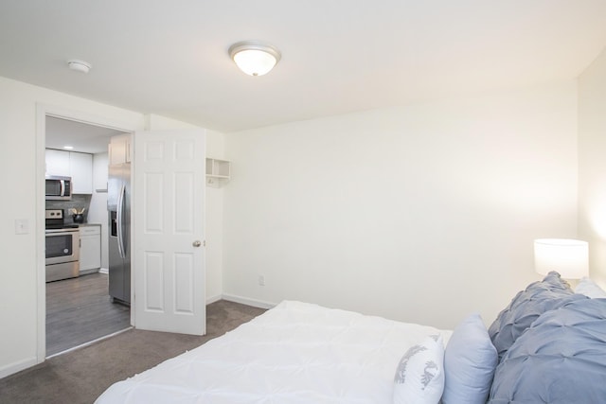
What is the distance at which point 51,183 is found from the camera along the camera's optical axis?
18.7ft

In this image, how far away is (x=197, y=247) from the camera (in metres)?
3.40

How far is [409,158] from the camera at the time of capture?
10.6 feet

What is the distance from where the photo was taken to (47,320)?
12.1ft

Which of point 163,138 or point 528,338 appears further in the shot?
point 163,138

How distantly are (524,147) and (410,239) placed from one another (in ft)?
4.29

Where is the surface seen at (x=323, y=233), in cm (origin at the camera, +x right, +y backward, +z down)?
(25, -373, 38)

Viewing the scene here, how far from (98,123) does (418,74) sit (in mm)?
3147

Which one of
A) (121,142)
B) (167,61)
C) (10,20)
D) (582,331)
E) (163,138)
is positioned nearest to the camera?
(582,331)

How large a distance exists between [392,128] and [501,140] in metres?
1.01

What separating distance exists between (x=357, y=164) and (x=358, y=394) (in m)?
2.54

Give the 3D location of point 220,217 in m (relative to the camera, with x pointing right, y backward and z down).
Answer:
(-1.21, -4.51, 0.22)

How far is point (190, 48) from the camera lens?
81.7 inches

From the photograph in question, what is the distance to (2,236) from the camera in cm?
254

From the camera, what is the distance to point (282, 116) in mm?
3709

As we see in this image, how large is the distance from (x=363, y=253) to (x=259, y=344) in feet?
6.36

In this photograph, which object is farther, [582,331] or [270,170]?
[270,170]

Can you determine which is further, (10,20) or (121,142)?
(121,142)

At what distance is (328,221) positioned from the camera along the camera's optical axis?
370 centimetres

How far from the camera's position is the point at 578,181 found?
255 centimetres

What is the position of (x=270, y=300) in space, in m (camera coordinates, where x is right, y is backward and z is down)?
(-0.44, -4.12, 1.31)

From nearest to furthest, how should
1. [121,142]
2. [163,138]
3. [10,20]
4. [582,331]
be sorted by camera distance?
[582,331], [10,20], [163,138], [121,142]

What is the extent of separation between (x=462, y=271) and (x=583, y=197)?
3.66ft
